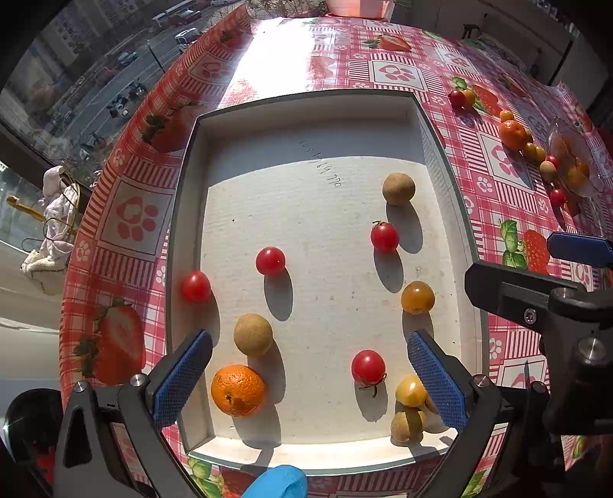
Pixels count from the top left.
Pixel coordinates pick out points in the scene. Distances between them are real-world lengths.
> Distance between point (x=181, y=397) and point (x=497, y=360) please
218 mm
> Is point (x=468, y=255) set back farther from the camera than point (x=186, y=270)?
No
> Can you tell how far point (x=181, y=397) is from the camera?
71 mm
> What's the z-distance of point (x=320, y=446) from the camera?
134 mm
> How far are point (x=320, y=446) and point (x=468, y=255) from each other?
172 mm
